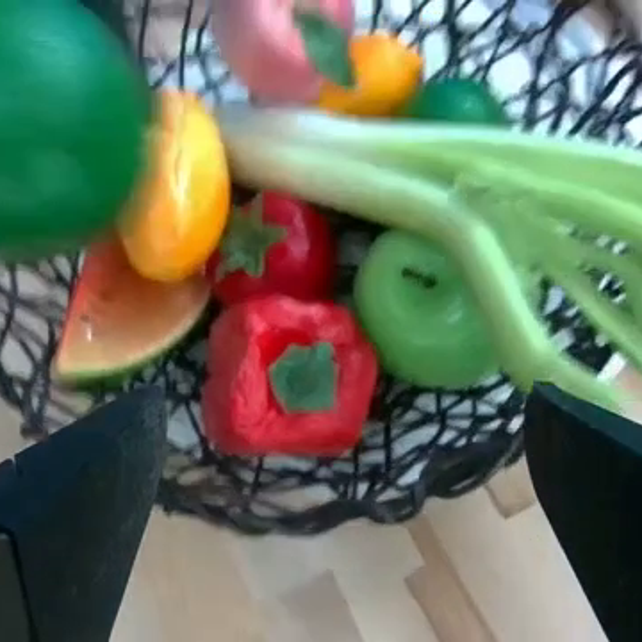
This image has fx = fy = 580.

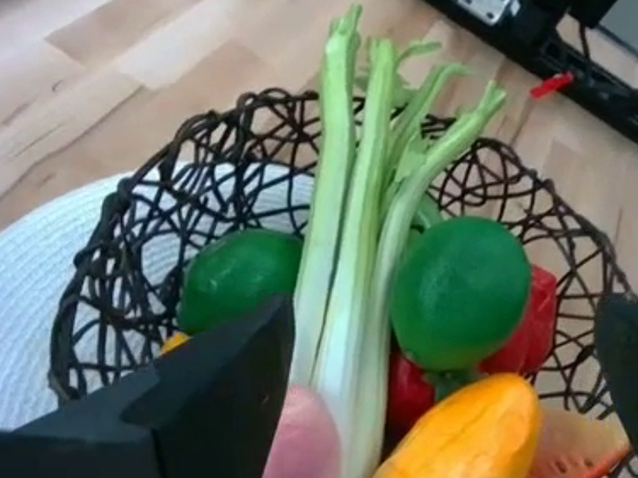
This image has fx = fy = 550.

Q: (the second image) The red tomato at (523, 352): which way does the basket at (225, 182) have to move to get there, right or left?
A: right
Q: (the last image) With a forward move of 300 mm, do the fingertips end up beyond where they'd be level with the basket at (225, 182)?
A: yes
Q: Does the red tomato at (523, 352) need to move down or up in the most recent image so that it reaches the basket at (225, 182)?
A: up
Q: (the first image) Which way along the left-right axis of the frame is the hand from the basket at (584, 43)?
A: left
